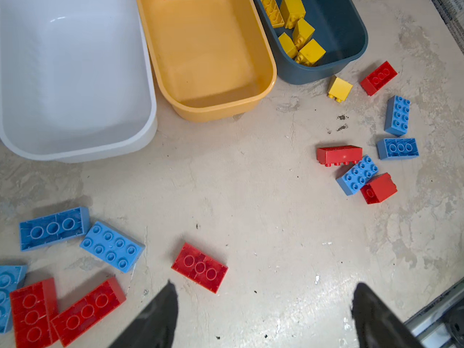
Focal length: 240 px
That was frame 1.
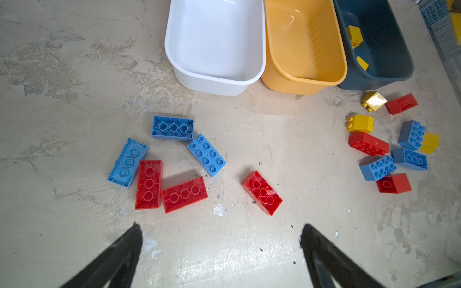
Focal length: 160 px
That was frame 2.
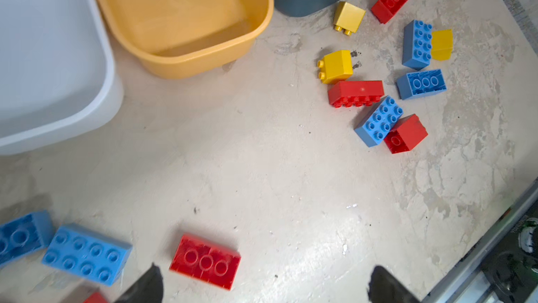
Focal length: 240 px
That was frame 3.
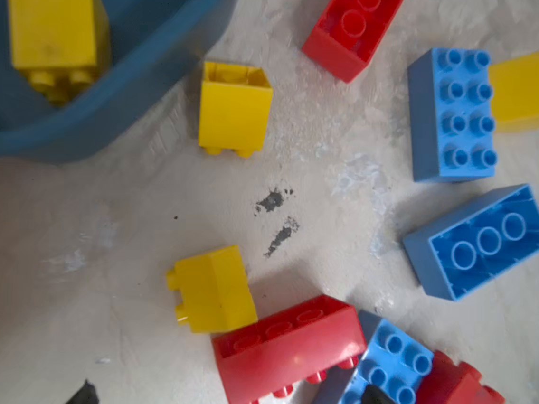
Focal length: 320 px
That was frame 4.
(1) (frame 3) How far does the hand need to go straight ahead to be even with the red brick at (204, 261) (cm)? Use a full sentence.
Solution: The remaining forward travel before the fingers are even with the red brick at (204, 261) is 10.2 centimetres.
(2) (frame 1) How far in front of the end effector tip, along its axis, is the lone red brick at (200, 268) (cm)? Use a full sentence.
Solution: The along-axis distance from the fingertips to the lone red brick at (200, 268) works out to 15.7 centimetres.
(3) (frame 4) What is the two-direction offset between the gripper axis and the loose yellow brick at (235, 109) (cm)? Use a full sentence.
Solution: To face the loose yellow brick at (235, 109) head-on, the hand should translate 0.5 centimetres right and 6.4 centimetres up.
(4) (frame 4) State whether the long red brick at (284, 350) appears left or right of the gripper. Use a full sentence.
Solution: To center on the long red brick at (284, 350), the arm must translate right.
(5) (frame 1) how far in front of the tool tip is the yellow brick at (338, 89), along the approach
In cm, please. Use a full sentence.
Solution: For the fingertips to be even with the yellow brick at (338, 89), the arm must advance 35.9 centimetres.
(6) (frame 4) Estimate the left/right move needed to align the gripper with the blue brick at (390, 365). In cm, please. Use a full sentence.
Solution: Measured sideways from the fingers, the position of the blue brick at (390, 365) is 7.9 centimetres right.
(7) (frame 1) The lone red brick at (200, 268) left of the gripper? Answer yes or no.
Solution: yes
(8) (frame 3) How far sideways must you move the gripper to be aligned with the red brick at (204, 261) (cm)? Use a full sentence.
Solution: Compared with the fingertips, the red brick at (204, 261) sits off to the side by 6.0 centimetres left.
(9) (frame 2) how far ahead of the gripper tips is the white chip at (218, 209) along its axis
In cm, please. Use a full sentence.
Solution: The gripper's remaining advance to be level with the white chip at (218, 209) is 12.9 centimetres.
